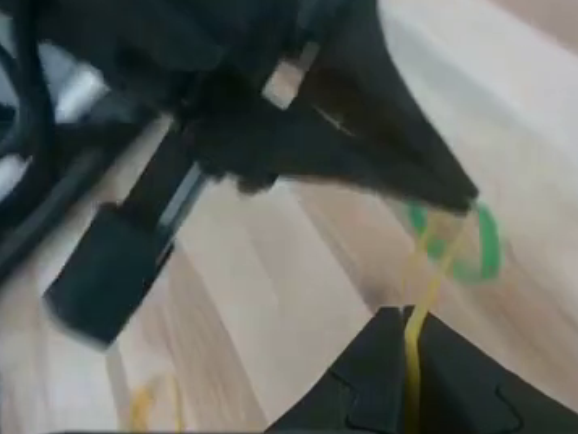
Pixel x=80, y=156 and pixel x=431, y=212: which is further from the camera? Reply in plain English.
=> Checking pixel x=80, y=156 against pixel x=431, y=212, the farther from the camera turns out to be pixel x=80, y=156.
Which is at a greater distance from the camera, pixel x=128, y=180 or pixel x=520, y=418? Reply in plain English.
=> Of pixel x=128, y=180 and pixel x=520, y=418, the more remote from the camera is pixel x=128, y=180.
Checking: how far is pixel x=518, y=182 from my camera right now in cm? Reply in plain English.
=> The distance between the camera and pixel x=518, y=182 comes out to 26.3 centimeters.
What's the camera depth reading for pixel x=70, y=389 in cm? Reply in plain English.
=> Pixel x=70, y=389 lies at roughly 42.6 centimeters from the camera.
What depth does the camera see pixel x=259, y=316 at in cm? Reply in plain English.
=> Relative to the camera, pixel x=259, y=316 sits at a depth of 33.6 centimeters.
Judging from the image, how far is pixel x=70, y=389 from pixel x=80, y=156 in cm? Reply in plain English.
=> The segment joining pixel x=70, y=389 and pixel x=80, y=156 has a length of 21.4 centimeters.
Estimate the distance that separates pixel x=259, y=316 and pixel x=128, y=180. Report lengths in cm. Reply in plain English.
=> Between pixel x=259, y=316 and pixel x=128, y=180, the distance is 21.9 centimeters.
